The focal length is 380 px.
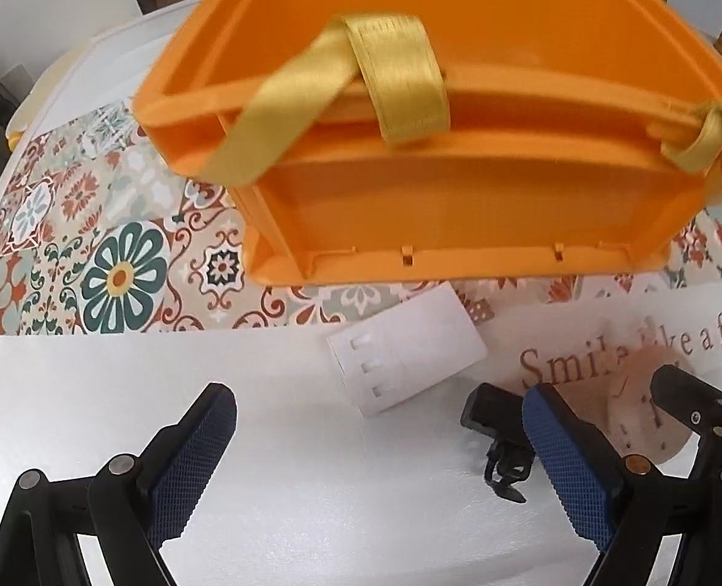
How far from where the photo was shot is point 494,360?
20.7 cm

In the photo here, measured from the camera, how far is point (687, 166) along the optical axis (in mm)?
101

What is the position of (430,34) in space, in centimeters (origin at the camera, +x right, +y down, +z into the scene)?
(4.9, -19.2, 22.8)

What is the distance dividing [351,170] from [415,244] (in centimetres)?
7.8

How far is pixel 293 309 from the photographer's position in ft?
0.751

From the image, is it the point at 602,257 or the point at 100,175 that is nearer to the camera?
the point at 602,257

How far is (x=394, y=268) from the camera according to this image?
0.216 metres

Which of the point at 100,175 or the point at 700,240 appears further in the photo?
the point at 100,175

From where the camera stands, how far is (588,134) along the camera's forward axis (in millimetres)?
113

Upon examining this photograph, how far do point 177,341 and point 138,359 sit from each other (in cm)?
3.5

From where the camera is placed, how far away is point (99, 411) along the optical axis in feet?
0.692

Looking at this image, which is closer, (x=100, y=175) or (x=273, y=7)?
(x=273, y=7)

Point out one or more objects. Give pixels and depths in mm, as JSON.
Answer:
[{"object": "orange plastic bin", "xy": [464, 199], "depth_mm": 168}, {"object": "white tablecloth", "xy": [323, 541], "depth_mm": 176}, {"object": "white flat box", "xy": [409, 355], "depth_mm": 197}]

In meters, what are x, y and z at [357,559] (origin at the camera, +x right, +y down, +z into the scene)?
(-0.004, 0.148, 0.171)

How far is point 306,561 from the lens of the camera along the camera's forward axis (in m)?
0.172

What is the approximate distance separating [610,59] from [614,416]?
266 mm

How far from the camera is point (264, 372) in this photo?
21.5cm

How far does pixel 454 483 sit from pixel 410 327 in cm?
9.1
